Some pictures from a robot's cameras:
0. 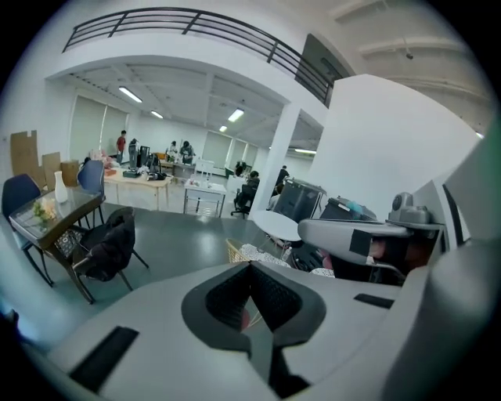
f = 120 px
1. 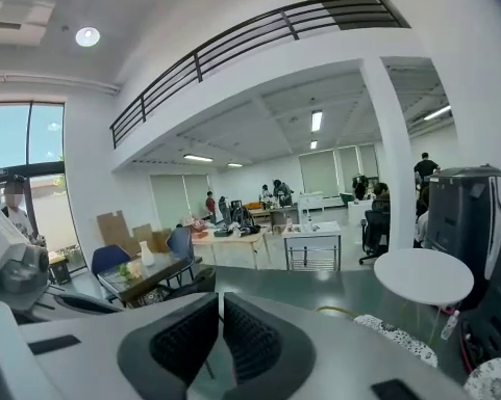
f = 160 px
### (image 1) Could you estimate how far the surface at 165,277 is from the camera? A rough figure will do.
3 ft

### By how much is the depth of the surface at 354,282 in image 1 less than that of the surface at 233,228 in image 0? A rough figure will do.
2 ft

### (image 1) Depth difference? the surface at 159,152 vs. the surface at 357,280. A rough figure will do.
7 ft

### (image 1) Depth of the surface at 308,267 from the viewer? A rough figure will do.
7 ft

